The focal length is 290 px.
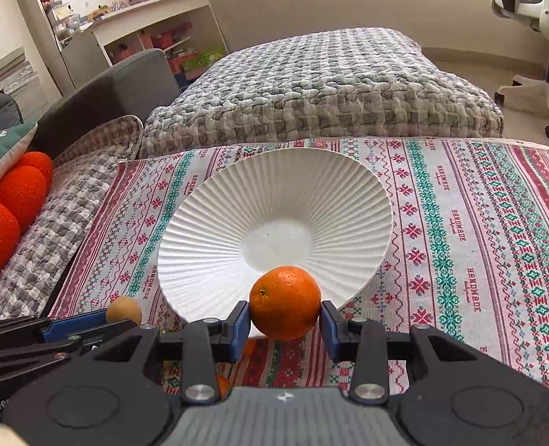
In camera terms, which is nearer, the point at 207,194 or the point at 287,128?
the point at 207,194

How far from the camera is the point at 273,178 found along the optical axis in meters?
0.308

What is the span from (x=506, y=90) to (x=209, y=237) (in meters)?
1.436

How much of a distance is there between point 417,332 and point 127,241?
1.165 feet

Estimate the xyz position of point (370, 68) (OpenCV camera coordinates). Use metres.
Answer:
(0.143, -0.237, 0.375)

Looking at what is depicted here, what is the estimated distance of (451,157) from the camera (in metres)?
0.295

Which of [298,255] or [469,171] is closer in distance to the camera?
[298,255]

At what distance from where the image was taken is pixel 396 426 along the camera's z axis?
4.1 centimetres

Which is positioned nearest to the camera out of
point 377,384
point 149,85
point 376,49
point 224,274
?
point 377,384

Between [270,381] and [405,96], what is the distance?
1.222ft

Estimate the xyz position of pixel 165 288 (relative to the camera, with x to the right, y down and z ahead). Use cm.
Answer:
(-9.2, 5.4, 22.5)

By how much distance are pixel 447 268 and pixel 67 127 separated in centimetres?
79.4

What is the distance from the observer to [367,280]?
0.590ft

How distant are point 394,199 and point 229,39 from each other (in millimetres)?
1874

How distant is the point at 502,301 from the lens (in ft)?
0.564

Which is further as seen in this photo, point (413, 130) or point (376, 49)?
point (376, 49)

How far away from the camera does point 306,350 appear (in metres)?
0.195

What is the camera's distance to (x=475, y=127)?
319 millimetres

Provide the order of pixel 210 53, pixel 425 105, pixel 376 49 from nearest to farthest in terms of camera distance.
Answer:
pixel 425 105 → pixel 376 49 → pixel 210 53

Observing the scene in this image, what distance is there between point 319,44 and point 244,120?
346 mm

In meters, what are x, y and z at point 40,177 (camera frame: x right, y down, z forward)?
(-0.445, -0.096, 0.407)

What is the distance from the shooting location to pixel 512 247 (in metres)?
0.198

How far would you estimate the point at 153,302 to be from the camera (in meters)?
0.264
